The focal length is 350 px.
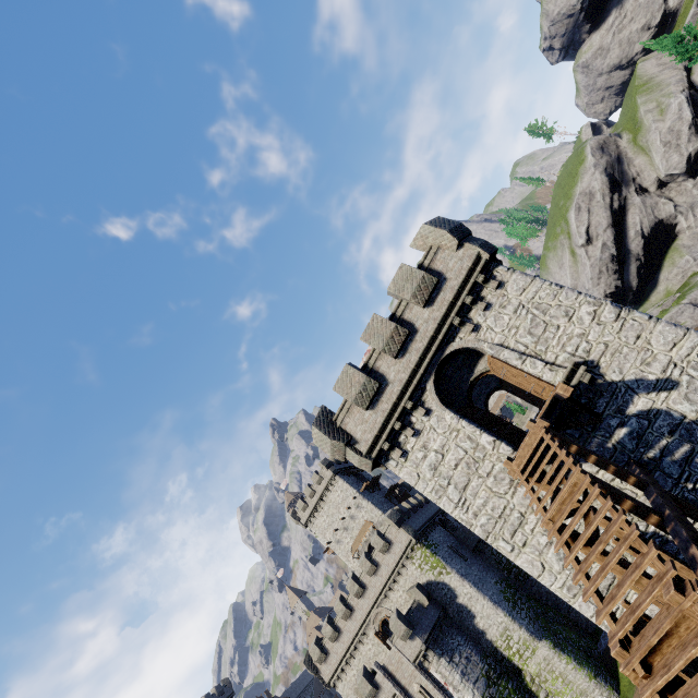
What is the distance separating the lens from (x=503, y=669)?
1296 inches

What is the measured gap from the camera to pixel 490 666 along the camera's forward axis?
32.5 m

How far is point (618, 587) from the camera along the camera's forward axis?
619cm

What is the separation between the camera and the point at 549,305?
1333cm

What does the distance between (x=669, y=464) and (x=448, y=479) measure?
22.6 feet

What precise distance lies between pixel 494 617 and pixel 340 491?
2649 centimetres

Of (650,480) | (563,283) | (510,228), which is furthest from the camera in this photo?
(510,228)

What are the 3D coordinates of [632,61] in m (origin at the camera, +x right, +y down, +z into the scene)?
(55.25, -56.10, 68.12)

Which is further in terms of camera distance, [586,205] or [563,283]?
[563,283]

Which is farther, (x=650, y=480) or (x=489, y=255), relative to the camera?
(x=489, y=255)

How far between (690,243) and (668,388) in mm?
67434

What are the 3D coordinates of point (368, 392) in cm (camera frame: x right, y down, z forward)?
(82, 185, 1502)

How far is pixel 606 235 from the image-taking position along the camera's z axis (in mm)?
58812

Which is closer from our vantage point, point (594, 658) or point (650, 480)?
point (650, 480)

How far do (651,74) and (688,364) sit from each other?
79699mm

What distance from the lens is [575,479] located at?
8039 mm

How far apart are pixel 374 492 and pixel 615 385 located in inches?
1988

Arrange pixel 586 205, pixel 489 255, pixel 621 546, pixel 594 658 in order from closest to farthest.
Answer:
pixel 621 546
pixel 489 255
pixel 594 658
pixel 586 205

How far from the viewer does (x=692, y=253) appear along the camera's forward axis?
185 ft

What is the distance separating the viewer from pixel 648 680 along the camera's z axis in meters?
5.34

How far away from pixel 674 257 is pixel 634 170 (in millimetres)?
16183

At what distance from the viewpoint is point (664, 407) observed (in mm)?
11258

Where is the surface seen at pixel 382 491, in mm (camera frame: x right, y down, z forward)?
(5635, 24112, 59125)
